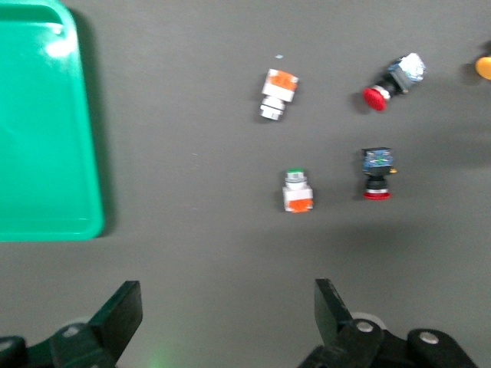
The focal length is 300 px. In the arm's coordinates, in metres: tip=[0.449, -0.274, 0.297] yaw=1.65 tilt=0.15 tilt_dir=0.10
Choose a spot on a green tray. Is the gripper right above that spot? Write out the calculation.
Green tray: pixel (50, 195)
Where the gripper would land: (240, 181)
Gap right in the picture ≈ -0.297 m
Gap up in the picture ≈ -0.017 m
Picture right, in the arm's axes = (cos(yaw), sin(yaw)) = (cos(1.65), sin(1.65)) = (-0.079, 0.997)
Picture up, in the arm's axes = (-sin(yaw), cos(yaw)) = (-0.997, -0.079)
Move = gap right · picture right + gap up · picture up = -0.297 · (-0.079, 0.997) + (-0.017) · (-0.997, -0.079) = (0.040, -0.295) m
New position = tip + move = (0.449, -0.274) + (0.040, -0.295) = (0.489, -0.569) m
Length of the move = √(0.040² + (-0.295)²) = 0.298 m
Lined up (within 0.02 m)? 0.298 ≥ 0.02, so no
